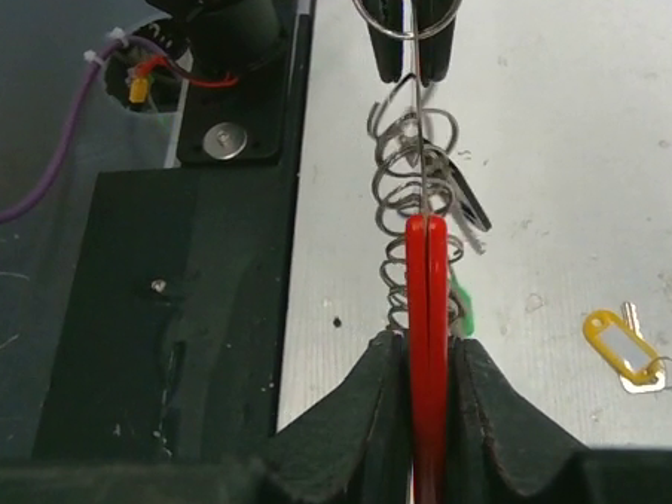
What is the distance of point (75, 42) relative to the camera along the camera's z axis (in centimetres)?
53.2

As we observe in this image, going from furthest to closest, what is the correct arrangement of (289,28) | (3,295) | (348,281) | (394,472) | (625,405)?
(289,28) > (3,295) > (348,281) > (625,405) > (394,472)

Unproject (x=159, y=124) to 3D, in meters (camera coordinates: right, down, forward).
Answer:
(-0.120, -0.089, 0.479)

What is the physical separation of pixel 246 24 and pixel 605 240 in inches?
10.57

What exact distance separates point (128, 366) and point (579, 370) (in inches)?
10.13

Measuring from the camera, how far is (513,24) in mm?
463

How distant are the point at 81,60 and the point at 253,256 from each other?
0.229m

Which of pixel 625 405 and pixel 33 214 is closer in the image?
pixel 625 405

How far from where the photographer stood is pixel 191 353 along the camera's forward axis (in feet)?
1.280

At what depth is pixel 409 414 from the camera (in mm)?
114

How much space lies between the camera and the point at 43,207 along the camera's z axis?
0.462m

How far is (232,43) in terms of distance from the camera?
0.445 m

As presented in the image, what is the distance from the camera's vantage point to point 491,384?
0.345 feet

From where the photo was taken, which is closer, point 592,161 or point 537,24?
point 592,161

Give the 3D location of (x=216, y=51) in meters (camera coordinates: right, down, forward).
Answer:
(-0.077, -0.133, 0.450)

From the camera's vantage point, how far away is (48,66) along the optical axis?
525 millimetres

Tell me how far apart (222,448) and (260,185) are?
168 millimetres

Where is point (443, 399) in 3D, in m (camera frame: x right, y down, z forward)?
(0.019, 0.025, 0.109)

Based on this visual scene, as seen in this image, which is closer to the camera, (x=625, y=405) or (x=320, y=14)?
(x=625, y=405)

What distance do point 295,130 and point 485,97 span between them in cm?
13.2

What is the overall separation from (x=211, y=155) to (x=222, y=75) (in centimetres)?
6.2

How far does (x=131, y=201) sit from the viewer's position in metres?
0.448

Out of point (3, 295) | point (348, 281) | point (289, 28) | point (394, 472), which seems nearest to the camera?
point (394, 472)
